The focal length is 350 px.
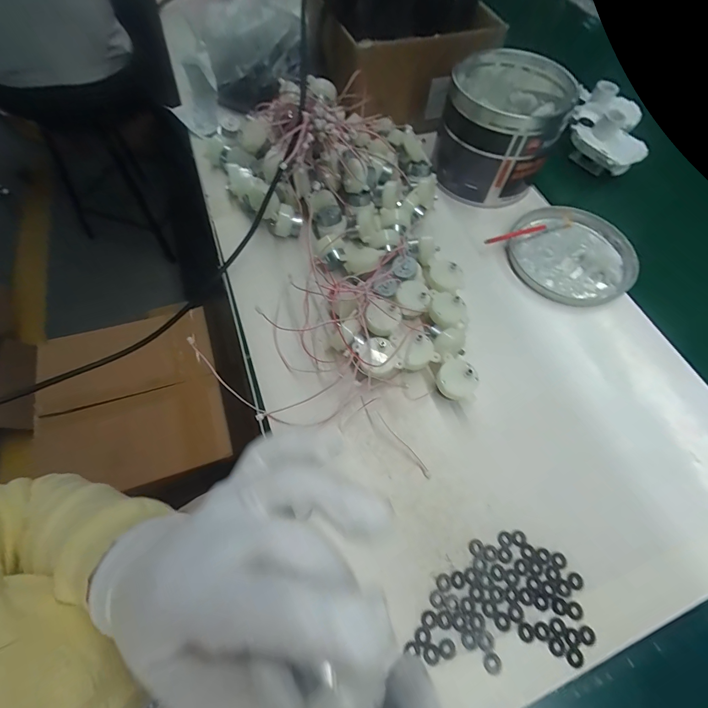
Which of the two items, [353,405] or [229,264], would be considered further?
[229,264]

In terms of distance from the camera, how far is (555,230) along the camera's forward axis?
39.5 centimetres

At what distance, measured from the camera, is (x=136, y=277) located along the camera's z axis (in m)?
1.409

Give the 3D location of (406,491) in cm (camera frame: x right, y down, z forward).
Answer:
(4.0, 10.6, 26.9)

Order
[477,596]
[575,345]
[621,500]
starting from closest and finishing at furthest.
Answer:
[477,596] < [621,500] < [575,345]

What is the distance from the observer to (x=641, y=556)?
255mm

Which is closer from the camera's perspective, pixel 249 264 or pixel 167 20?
pixel 249 264

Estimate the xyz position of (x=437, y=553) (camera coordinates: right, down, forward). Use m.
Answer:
(0.060, 0.143, 0.250)

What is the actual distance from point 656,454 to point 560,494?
0.311 ft

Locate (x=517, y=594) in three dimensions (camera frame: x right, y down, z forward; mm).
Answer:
(112, 166, 240)

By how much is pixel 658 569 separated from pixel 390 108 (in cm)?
52.6

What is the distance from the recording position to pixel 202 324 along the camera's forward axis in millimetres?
620

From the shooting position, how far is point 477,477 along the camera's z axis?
27.8 cm

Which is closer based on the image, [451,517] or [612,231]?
[451,517]

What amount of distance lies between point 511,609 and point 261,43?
2.163ft

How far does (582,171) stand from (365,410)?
45.6 centimetres

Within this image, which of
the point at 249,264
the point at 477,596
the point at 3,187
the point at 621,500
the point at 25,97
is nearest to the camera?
the point at 477,596

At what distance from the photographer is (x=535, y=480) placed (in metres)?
0.280

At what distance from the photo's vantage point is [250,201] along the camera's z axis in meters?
0.366

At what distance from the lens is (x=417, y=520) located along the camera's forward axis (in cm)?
26.1

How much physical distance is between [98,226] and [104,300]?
1.171ft

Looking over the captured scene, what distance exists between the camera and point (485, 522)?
26.1cm

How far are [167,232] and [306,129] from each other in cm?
106.8
